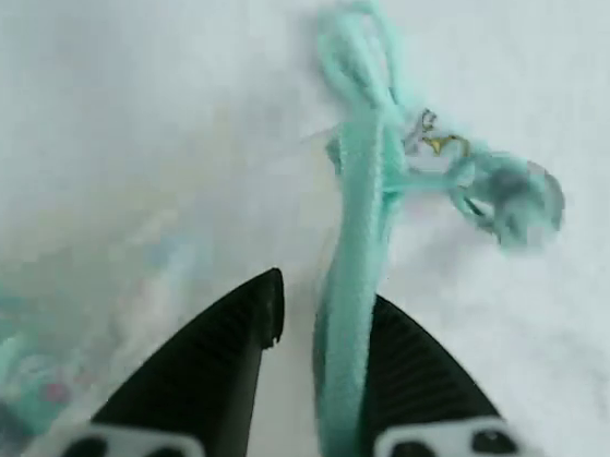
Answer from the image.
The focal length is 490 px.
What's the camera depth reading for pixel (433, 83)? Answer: approx. 19cm
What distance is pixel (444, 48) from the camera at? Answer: approx. 19cm
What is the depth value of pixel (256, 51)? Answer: approx. 20cm
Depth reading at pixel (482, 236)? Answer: approx. 19cm
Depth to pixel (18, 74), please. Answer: approx. 21cm
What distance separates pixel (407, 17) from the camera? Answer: approx. 19cm
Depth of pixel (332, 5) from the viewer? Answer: approx. 19cm
